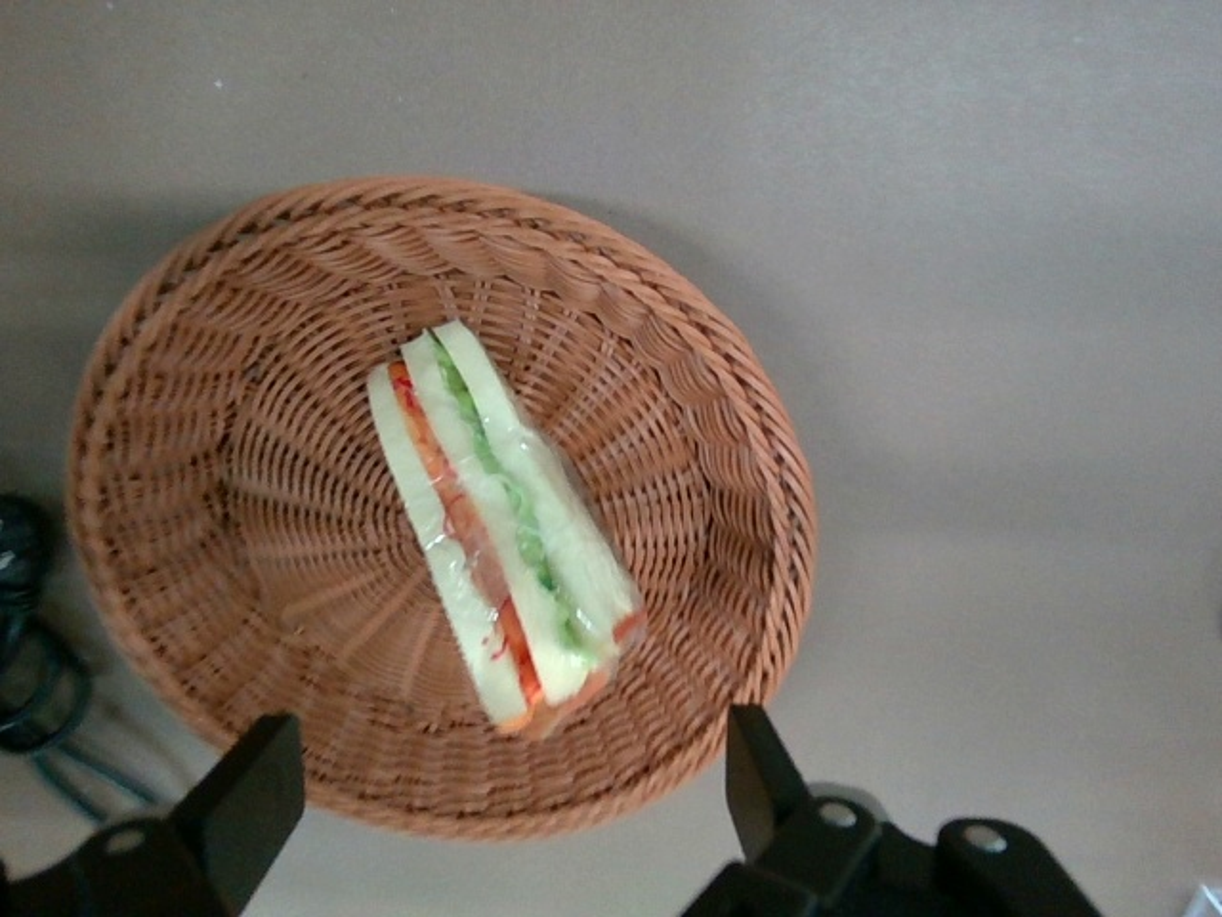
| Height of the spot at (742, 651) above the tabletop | 4.9 cm |
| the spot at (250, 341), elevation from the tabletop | 1.8 cm |
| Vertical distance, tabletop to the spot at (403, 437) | 6.1 cm |
